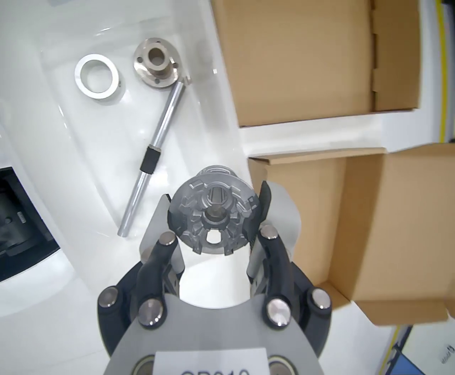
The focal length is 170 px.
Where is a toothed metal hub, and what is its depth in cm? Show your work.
Location: (214, 201)
Endpoints: (184, 182), (246, 244)
Span in pixels = sqrt((246 - 184)^2 + (244 - 182)^2) = 88 px
True span ≈ 5.7 cm
Depth = focal length * true span / span in pixels = 170 * 5.7 / 88 = 11.0 cm
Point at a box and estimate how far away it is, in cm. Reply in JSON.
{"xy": [376, 240], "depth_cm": 29.6}
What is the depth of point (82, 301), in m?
0.342
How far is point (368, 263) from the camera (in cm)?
31.3
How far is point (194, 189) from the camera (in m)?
0.103
